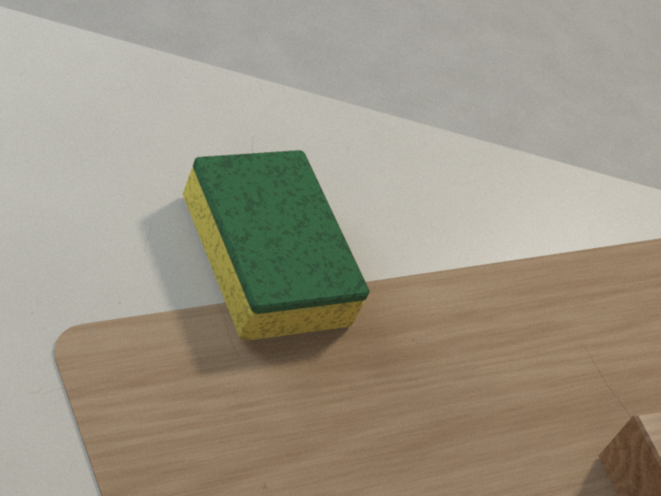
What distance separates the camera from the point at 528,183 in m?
0.726

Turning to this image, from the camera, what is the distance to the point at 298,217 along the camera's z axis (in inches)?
24.27

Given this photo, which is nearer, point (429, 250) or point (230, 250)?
point (230, 250)

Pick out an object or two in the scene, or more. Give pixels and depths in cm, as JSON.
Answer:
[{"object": "sponge", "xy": [273, 244], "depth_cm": 60.1}]

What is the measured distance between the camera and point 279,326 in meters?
0.594

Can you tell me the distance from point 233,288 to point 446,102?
51.12 inches

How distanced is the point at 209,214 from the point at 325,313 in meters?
0.069

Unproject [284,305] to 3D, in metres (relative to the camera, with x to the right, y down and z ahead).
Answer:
(-0.020, 0.025, 0.582)

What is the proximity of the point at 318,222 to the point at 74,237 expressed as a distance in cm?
10.9

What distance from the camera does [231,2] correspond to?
72.88 inches

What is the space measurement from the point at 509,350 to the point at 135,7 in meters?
1.243

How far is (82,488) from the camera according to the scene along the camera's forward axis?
0.527 meters

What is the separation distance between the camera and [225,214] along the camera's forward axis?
1.981 feet

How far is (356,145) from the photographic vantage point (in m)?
0.702

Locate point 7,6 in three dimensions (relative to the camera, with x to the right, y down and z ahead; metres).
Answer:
(-0.406, -0.303, 1.707)

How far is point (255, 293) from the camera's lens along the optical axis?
0.580 m

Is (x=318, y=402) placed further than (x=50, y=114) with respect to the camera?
No

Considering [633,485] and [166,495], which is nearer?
[166,495]
